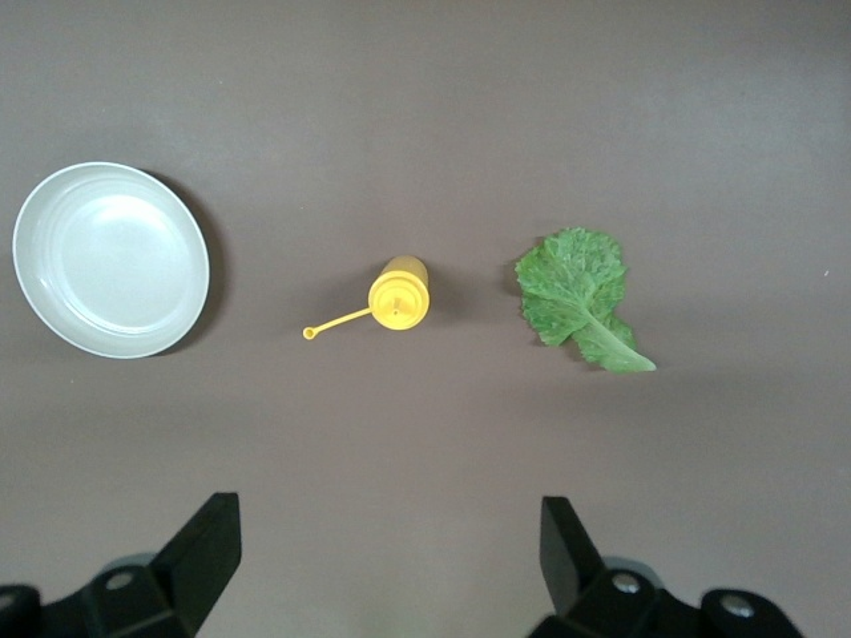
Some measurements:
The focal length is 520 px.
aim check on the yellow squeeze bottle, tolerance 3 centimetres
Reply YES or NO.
NO
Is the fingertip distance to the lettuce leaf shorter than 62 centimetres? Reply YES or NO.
YES
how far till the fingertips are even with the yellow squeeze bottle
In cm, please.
approx. 23.7 centimetres
